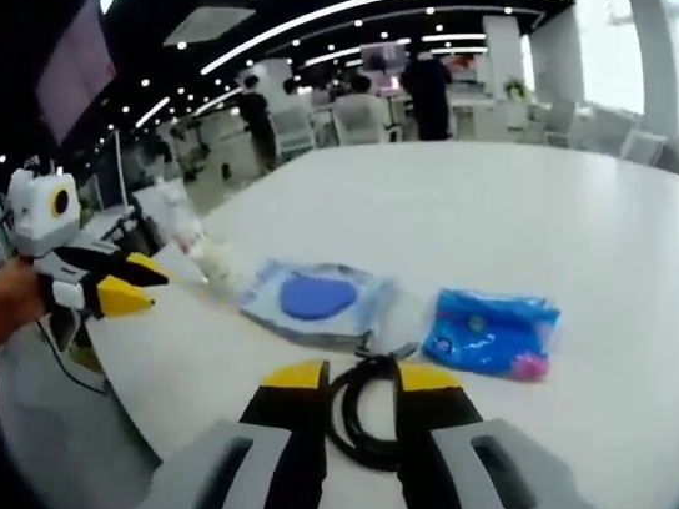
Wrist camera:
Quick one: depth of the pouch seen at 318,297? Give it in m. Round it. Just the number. 0.33
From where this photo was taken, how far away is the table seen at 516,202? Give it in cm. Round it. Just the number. 44
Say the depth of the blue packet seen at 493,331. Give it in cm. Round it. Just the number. 22
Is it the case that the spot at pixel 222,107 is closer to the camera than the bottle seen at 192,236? No
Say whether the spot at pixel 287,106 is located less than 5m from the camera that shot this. Yes
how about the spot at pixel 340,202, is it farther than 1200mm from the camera No
